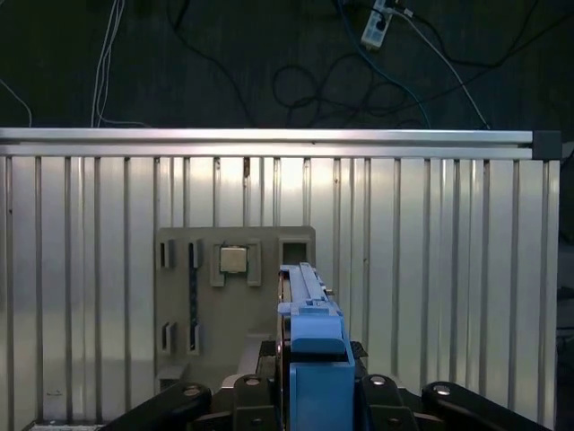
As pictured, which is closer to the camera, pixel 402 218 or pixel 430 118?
pixel 402 218

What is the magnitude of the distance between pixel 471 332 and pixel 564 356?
1.132 meters

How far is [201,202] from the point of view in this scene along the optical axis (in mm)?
473

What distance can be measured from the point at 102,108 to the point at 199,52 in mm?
416

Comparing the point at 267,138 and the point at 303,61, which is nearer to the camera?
the point at 267,138

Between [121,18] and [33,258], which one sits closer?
[33,258]

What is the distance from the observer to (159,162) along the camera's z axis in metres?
0.477

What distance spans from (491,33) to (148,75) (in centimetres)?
128.4

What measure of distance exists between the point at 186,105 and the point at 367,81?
2.213 feet

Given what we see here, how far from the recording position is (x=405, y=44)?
4.279 ft

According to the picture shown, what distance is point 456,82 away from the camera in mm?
1309

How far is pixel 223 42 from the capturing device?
130.3 centimetres

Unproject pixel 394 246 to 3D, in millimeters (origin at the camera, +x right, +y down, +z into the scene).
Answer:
(146, 35, 478)

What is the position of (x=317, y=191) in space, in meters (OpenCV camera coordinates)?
(0.043, -0.038, 0.473)

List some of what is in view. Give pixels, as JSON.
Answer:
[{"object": "disk", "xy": [309, 301]}]

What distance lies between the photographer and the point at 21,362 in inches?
18.69

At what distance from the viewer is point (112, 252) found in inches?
18.65

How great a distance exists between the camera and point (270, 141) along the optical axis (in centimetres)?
47.4
